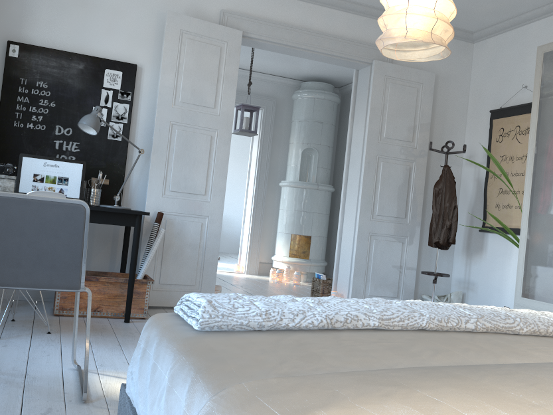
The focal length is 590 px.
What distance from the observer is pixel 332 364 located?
1.09 meters

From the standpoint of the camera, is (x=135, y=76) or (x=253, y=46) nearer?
(x=135, y=76)

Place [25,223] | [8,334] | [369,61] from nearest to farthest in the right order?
[25,223]
[8,334]
[369,61]

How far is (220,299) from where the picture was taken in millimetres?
1427

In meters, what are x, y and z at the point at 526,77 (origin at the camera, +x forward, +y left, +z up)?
(5.16, -2.19, 1.14)

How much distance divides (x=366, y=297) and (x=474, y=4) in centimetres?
273

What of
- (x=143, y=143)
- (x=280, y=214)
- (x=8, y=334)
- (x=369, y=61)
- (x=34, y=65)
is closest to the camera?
(x=8, y=334)

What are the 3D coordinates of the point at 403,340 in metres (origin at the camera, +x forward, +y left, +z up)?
(1.34, -0.29, -0.30)

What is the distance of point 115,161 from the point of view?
4.59 meters

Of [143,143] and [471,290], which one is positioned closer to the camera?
[143,143]

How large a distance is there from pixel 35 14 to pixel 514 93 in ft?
13.4

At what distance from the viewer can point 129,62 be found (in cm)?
467

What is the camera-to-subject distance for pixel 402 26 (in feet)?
8.13

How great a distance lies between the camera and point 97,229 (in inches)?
182

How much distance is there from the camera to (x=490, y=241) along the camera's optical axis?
17.6 ft

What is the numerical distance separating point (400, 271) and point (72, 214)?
3.83 metres

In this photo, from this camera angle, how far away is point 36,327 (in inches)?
140

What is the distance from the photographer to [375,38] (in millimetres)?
5470

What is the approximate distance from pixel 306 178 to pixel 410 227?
273 cm

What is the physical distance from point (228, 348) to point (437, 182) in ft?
14.5

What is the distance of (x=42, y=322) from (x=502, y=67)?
4461 millimetres

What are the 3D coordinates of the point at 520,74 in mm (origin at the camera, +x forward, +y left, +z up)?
(5234, -2165, 1177)

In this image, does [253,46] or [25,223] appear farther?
[253,46]
